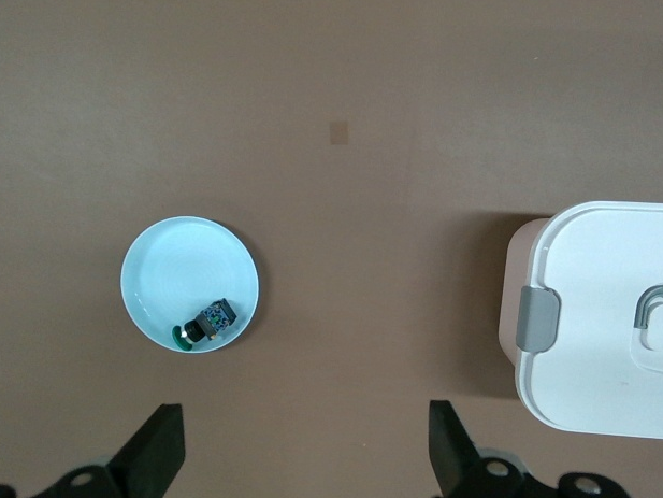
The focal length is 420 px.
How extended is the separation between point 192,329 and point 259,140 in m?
0.262

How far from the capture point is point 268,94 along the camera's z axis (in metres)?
0.535

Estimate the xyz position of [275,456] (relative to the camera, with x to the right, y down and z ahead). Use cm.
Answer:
(-8.1, 30.0, 59.6)

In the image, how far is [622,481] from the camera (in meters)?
0.580

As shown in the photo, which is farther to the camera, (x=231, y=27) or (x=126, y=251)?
(x=126, y=251)

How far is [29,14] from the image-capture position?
0.535 meters

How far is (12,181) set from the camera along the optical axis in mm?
562

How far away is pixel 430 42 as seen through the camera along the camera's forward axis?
52.0cm

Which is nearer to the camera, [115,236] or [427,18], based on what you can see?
[427,18]

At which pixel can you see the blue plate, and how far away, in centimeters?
(177, 265), 56.4 centimeters

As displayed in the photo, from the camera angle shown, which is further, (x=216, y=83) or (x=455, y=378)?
(x=455, y=378)

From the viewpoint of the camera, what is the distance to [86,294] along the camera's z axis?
1.895 ft

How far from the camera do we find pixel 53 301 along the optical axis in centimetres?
58.1

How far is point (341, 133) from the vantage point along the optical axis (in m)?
0.538

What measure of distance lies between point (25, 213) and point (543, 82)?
0.705 metres

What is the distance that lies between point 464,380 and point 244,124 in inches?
17.92

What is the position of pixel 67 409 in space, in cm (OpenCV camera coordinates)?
(-38.3, 23.2, 60.0)

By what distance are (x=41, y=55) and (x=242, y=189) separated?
0.310 m
